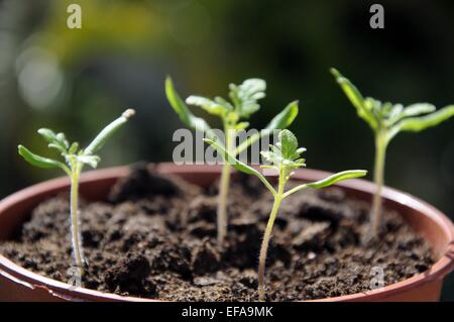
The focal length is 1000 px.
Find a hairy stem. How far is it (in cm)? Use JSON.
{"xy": [268, 236], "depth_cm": 28.5}
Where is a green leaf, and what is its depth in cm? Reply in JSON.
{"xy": [329, 181], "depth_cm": 27.6}
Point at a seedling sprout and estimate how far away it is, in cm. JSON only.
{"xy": [284, 168], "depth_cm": 27.8}
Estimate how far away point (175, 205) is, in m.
0.37
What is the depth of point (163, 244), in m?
0.32
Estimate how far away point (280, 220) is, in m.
0.35
